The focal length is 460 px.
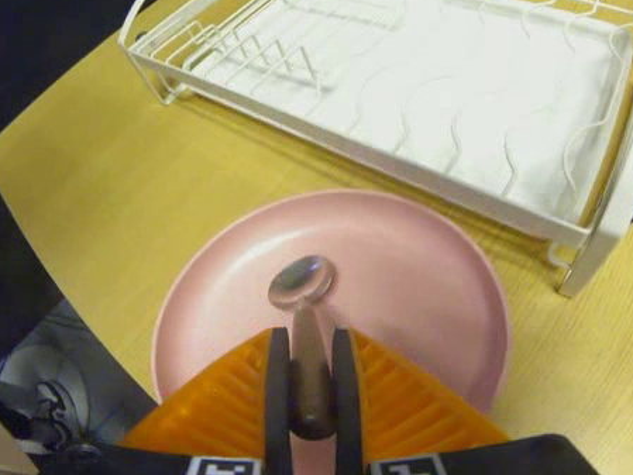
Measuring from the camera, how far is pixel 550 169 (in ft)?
0.863

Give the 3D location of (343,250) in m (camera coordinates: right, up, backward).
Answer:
(0.015, -0.009, -0.269)

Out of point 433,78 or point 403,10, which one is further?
point 403,10

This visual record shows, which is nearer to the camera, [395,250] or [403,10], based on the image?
[395,250]

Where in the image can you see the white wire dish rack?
[418,66]

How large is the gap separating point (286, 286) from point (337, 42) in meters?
0.270

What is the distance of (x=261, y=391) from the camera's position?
0.113 m

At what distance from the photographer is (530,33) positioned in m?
0.318

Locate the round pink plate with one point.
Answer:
(418,292)

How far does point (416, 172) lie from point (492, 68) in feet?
0.492

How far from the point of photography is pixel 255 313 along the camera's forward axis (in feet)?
0.867

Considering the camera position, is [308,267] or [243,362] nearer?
[243,362]

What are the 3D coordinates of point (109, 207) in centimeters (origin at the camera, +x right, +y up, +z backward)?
(-17.7, 2.3, -36.8)

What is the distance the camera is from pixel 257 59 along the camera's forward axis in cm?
41.5

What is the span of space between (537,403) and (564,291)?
2.73 inches

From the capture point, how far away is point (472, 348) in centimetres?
21.8

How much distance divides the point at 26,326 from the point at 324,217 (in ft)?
4.463

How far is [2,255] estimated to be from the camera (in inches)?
40.65

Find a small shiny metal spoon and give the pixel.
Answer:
[302, 306]

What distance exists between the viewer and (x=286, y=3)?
44.8 centimetres
